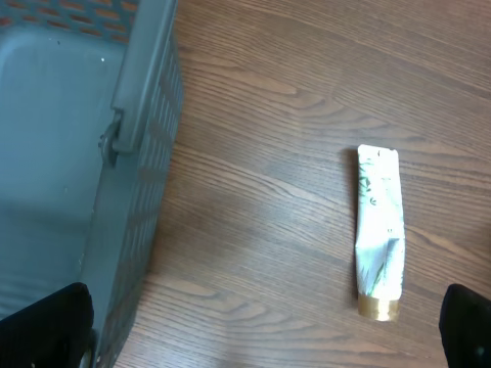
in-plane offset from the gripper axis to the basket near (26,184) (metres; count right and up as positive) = -0.29, -0.10
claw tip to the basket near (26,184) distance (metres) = 0.42
